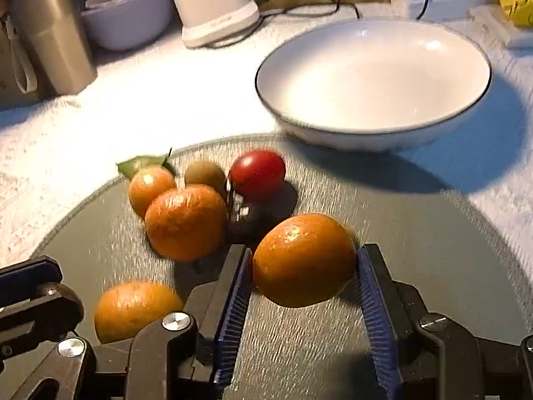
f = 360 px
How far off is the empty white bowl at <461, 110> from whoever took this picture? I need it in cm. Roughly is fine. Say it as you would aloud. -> Twenty centimetres.
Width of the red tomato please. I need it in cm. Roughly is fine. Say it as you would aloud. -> Three centimetres.
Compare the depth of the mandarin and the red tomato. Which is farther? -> The red tomato.
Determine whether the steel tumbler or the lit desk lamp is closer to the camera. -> The steel tumbler.
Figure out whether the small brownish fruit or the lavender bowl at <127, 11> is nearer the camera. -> The small brownish fruit.
